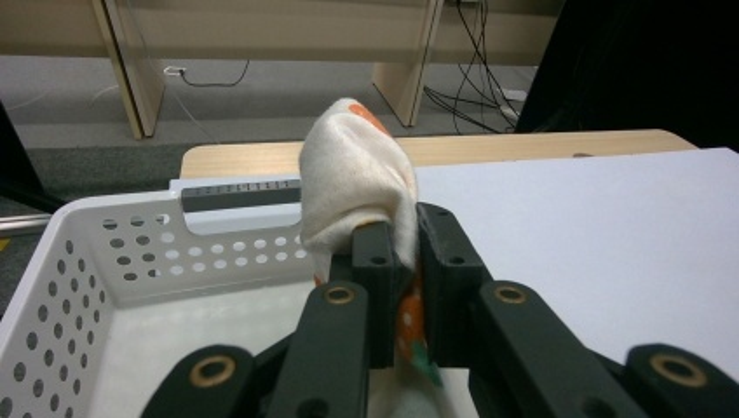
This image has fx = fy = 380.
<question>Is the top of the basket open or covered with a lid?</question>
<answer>The top of the basket is open, with no lid on it.</answer>
<question>Depth order question: does the point at (328, 202) come after the point at (20, 190) going away from the camera? Reply YES or NO.</question>
<answer>NO</answer>
<question>Estimate how far from the lens the cloth at (358, 175) is. I need it in cm.</question>
<answer>10 centimeters</answer>
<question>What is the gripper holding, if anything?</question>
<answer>The gripper is holding a white cloth with orange and green patches.</answer>
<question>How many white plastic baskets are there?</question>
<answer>There is one white plastic basket.</answer>
